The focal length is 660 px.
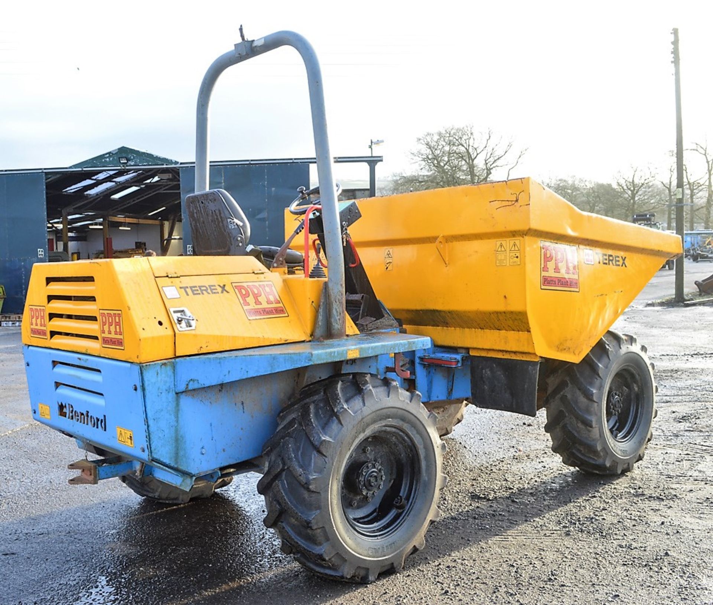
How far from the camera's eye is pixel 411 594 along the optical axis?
3.13 m

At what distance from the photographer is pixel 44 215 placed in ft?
56.1

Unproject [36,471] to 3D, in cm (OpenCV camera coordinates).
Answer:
(-252, 133, 517)

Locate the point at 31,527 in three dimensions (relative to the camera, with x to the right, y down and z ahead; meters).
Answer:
(-2.03, 1.40, 4.09)

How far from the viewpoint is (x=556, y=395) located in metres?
4.62

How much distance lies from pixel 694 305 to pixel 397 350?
17.5 meters

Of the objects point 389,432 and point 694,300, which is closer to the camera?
point 389,432

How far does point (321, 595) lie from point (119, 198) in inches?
754

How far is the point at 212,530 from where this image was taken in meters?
3.98

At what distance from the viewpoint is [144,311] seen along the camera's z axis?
107 inches

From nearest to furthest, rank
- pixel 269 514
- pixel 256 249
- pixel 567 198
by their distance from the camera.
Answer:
pixel 269 514, pixel 256 249, pixel 567 198

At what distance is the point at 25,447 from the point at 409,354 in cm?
382

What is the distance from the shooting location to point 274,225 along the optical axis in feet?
52.6

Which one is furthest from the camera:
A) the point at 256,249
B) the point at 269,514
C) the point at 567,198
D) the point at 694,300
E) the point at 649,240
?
the point at 567,198

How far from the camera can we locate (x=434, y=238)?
13.7ft

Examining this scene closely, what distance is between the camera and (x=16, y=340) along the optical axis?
13.9 m

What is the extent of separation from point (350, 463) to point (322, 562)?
49 cm

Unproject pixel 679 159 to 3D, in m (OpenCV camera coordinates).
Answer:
(9.64, -4.28, 19.56)

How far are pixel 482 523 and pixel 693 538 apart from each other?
3.79ft

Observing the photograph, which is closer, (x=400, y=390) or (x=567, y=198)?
(x=400, y=390)

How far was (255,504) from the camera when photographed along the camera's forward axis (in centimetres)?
440

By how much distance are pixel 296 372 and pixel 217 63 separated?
71.9 inches
